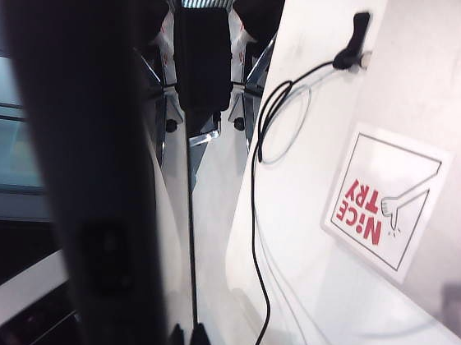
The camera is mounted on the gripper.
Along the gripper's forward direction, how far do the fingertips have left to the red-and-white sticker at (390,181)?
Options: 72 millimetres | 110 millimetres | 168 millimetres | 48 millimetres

168 millimetres

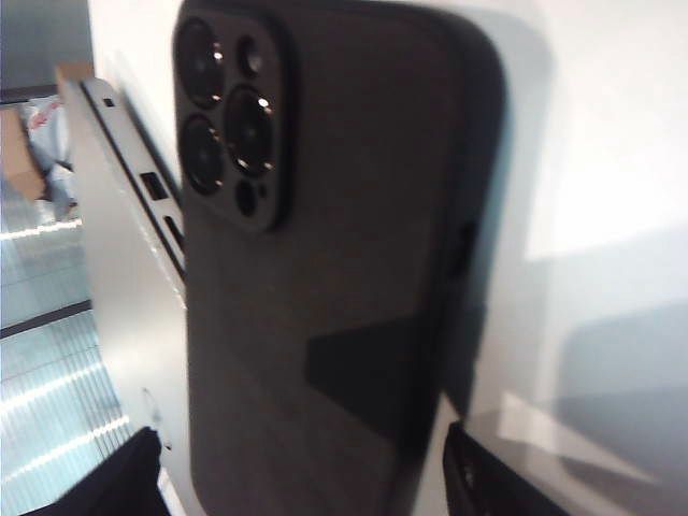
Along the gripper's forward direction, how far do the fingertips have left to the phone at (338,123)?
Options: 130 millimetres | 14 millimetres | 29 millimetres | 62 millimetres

14 millimetres

